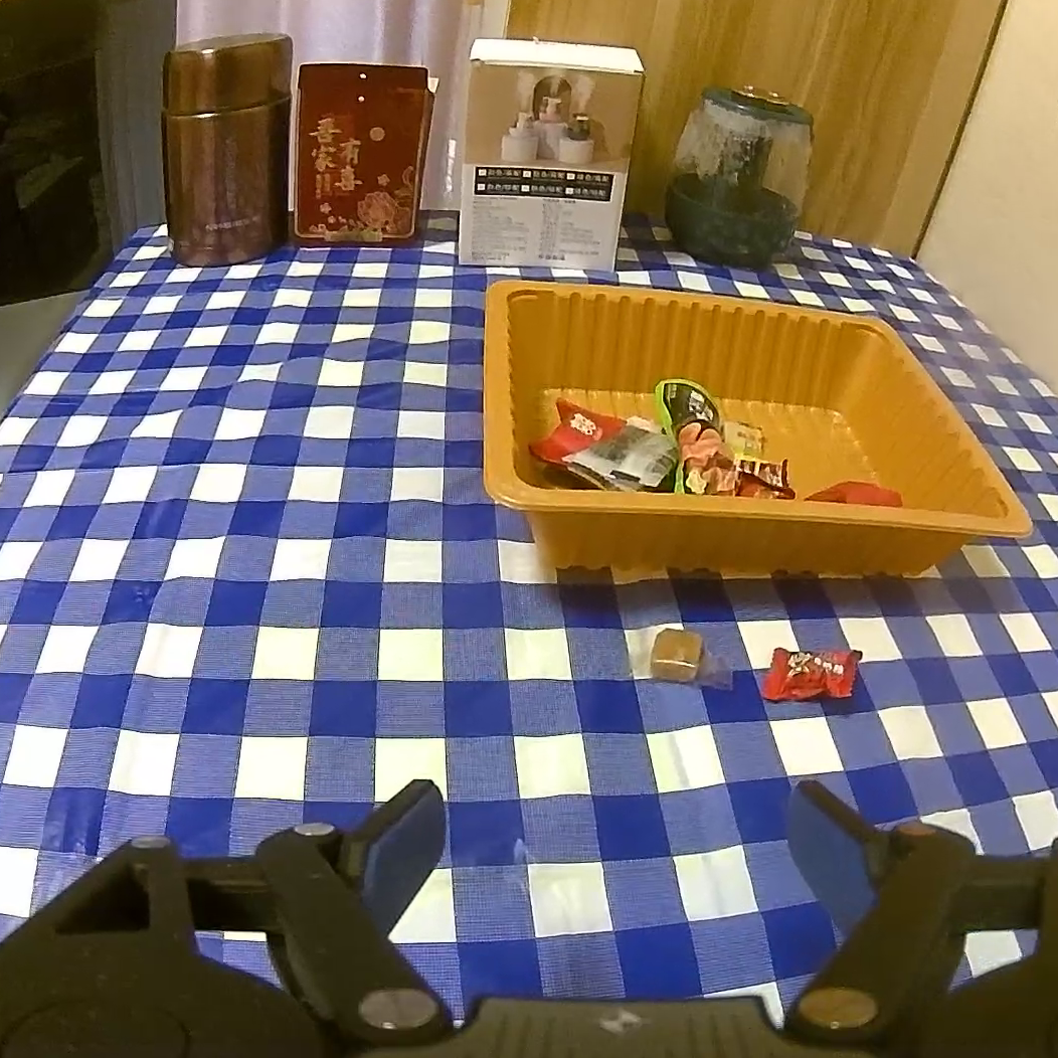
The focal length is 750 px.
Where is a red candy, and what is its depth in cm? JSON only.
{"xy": [803, 676], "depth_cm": 32.0}
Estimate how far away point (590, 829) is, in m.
0.271
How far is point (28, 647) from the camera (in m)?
0.264
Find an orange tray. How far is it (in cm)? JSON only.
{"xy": [837, 394], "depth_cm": 48.5}
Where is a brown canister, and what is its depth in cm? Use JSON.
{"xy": [227, 91], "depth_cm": 41.6}
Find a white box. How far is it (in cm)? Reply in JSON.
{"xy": [551, 113], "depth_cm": 47.5}
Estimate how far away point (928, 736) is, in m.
0.322
